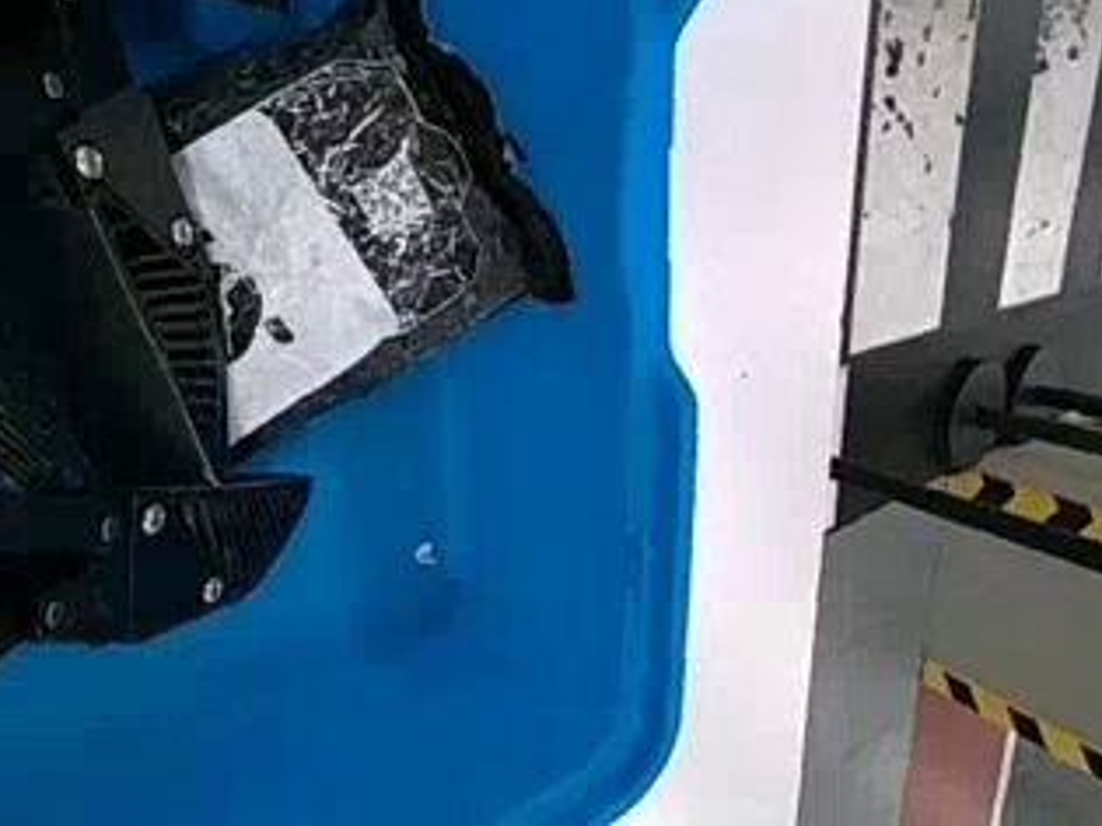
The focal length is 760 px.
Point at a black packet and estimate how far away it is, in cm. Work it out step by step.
Position in the image: (383, 232)
Endpoints: (249, 47), (407, 367)
Span in the image = √((407 - 249)² + (367 - 47)²) = 357 px
Real span ≈ 7.8 cm
Distance = focal length × real span / span in the image = 760 × 7.8 / 357 = 16.6 cm
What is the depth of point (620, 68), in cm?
16.2
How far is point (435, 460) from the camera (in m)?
0.228
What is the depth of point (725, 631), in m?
0.343
